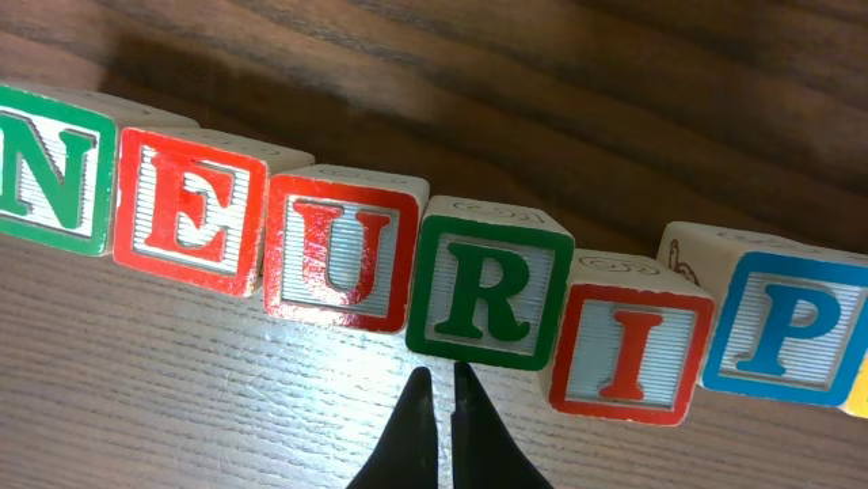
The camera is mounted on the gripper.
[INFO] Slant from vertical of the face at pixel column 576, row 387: 89 degrees
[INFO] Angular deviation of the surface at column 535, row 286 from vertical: 89 degrees
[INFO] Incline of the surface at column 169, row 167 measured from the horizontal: 0 degrees
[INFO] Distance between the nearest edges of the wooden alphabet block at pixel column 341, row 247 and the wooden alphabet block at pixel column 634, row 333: 30 millimeters
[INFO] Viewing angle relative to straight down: 13 degrees
